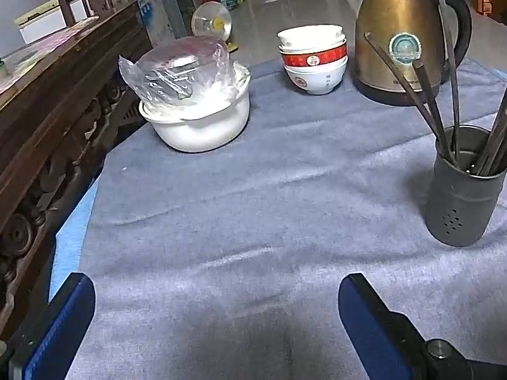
Someone wants to drag the white dish seen at 317,79 to the grey utensil holder seen at 463,200. Do they drag it right or left in the picture? Right.
In image coordinates, must the grey utensil holder seen at 463,200 move up or down to reach the white dish seen at 317,79? Up.
Relative position in the image: is the brass-coloured electric kettle right or left of the white dish seen at 317,79? Right.
Reply with right or left: which side of the plastic bag seen at 187,79 is the white dish seen at 317,79 on in the image? Right.
For the grey utensil holder seen at 463,200 to reach the plastic bag seen at 187,79, which vertical direction in the image does it need to move? Up.
The brass-coloured electric kettle is the goal: which vertical direction on screen gets the white dish seen at 317,79 there? Up.
Do you think the plastic bag seen at 187,79 is narrow enough for the gripper fingers if they open to 0.1 m? No.
